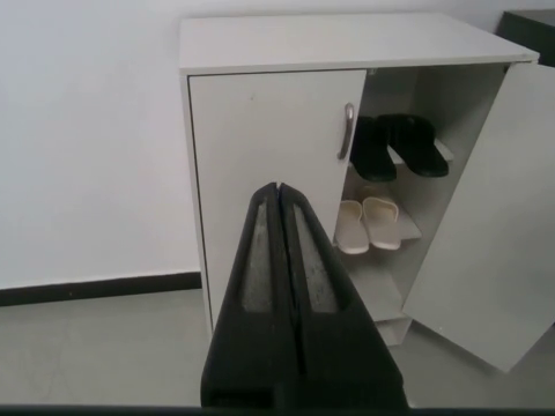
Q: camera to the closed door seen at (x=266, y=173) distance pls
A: I'd estimate 52.8 centimetres.
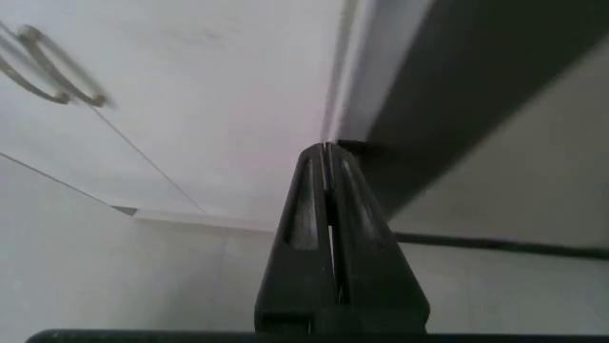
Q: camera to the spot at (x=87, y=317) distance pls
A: I'd estimate 80.4 centimetres.
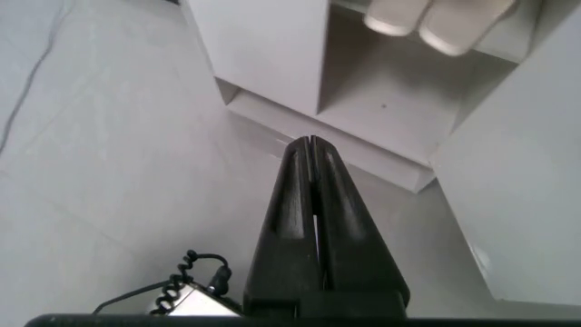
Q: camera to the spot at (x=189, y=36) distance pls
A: I'd estimate 86.3 centimetres.
